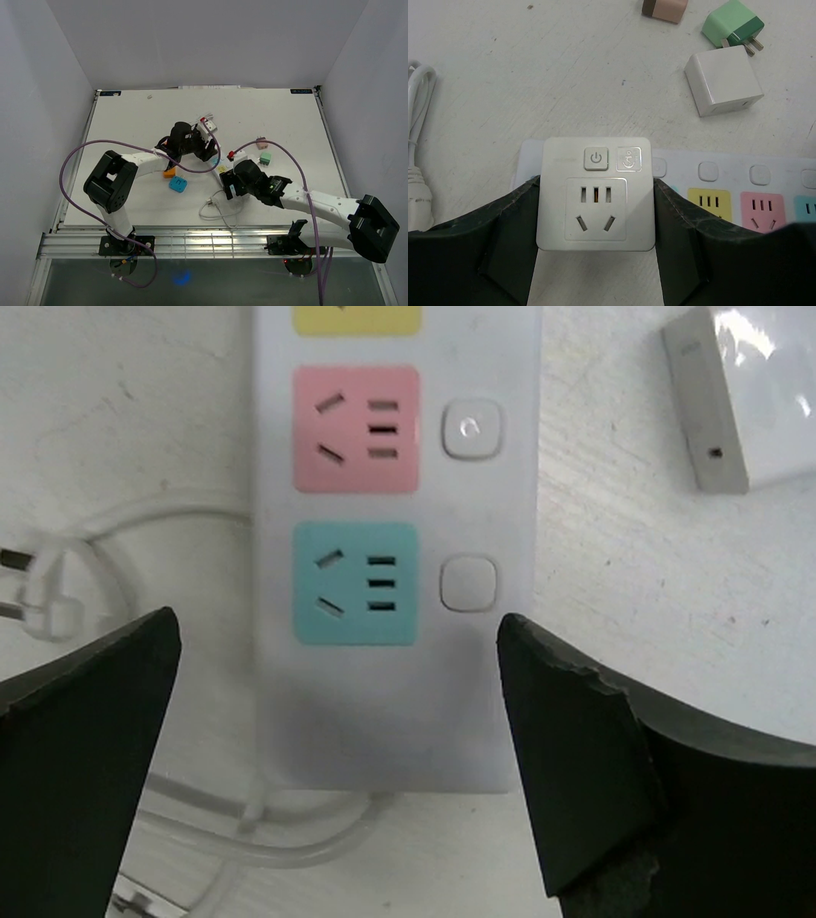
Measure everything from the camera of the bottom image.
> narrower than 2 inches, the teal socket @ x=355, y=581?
Yes
